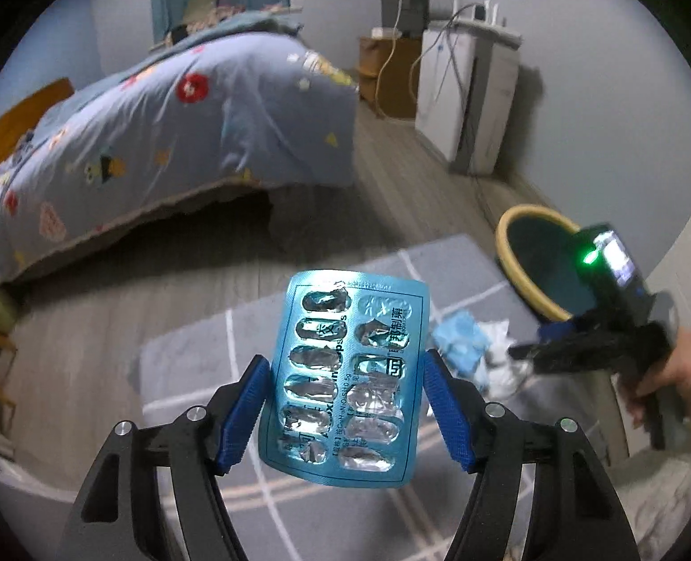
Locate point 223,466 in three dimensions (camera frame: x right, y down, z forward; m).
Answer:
(-0.033, 0.049, 0.056)

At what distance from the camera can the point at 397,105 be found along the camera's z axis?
4.276 feet

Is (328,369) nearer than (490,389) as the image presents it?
Yes

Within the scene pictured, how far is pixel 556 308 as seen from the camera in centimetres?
28.0

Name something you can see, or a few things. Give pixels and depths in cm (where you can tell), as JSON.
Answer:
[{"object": "grey mat", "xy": [191, 373], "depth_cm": 28.1}, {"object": "bin", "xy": [512, 244]}, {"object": "blue foil blister pack", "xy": [343, 377], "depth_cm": 10.8}, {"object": "patterned blue quilt", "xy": [168, 128], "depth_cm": 45.2}]

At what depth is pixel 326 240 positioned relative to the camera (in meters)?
0.746

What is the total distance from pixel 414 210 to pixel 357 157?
40.4 cm

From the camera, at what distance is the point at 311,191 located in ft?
2.306

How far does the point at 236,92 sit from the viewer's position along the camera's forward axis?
1.449ft

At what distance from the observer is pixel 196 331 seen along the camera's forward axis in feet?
1.035

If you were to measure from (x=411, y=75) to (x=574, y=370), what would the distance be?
5.004 ft

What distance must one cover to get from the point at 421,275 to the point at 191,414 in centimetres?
33.6

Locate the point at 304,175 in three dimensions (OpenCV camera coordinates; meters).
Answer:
(-0.092, -0.237, 0.583)

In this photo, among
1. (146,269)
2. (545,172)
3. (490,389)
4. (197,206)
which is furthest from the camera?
(545,172)

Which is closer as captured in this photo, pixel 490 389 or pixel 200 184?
pixel 490 389

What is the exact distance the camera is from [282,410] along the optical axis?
104 millimetres

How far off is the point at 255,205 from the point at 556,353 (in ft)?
2.930

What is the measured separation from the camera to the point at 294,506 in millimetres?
197
